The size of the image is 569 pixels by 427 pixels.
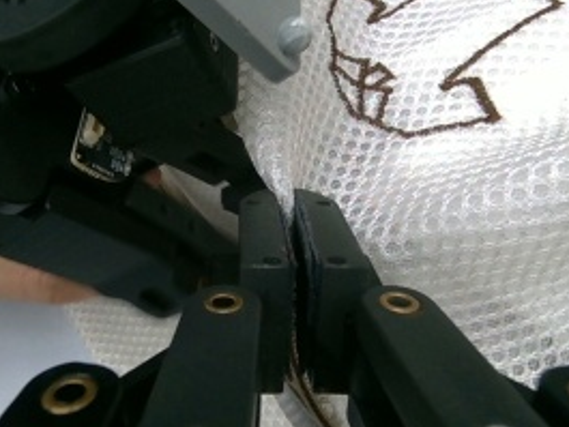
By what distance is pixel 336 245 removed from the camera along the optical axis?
0.285 ft

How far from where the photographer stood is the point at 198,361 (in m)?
0.059

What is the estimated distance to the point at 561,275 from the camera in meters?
0.147

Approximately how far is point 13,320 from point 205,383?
0.177 metres

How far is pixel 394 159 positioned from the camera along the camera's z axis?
6.83 inches

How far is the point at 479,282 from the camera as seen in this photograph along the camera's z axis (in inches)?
5.91

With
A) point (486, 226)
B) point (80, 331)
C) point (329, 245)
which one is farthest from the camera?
point (80, 331)

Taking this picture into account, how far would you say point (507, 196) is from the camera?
0.487ft

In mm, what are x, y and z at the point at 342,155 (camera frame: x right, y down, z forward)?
(21, -21, 173)

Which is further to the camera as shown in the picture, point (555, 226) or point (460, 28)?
point (460, 28)

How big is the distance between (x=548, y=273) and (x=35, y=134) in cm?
15.1

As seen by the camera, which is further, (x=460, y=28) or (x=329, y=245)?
(x=460, y=28)

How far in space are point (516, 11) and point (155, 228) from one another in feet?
0.536

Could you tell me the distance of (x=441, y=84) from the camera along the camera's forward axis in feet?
0.601

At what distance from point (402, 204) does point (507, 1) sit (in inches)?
3.94

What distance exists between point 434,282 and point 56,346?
0.151 m

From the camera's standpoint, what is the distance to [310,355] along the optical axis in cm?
8.4

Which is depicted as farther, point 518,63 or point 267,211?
point 518,63

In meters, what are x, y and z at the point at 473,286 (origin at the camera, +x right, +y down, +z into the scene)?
(0.058, 0.023, 0.150)

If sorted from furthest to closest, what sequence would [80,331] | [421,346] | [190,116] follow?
[80,331] > [190,116] > [421,346]

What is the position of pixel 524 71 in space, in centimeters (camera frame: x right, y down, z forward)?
(8.9, -5.3, 18.0)

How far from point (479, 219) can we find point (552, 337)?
0.039 metres

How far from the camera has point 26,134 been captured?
0.364 feet
